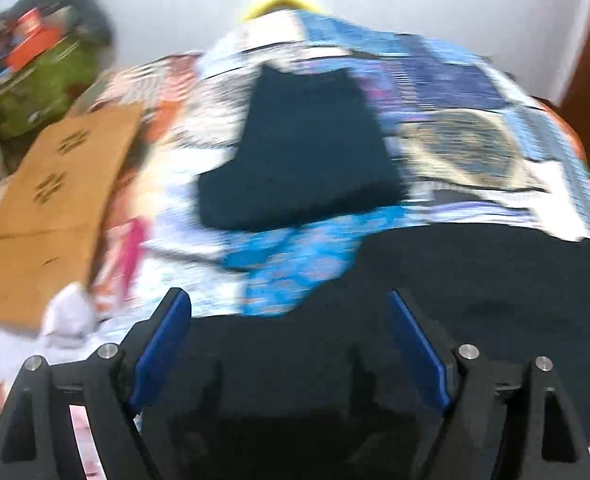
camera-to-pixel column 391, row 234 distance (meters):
0.232
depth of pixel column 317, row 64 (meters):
0.480
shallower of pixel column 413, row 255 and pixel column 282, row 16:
pixel column 413, row 255
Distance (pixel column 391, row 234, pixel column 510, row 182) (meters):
0.234
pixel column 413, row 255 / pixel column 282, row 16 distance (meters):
0.625
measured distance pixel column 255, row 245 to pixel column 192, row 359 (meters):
0.145
